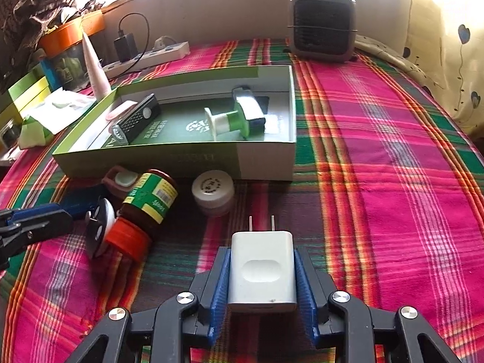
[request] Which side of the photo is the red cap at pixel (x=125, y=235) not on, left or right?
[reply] right
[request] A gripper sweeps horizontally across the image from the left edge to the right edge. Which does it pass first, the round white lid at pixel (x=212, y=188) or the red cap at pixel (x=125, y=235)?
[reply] the red cap
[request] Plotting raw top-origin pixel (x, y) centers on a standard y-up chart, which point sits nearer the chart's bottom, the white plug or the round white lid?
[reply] the round white lid
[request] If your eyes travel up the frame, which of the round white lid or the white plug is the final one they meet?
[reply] the round white lid
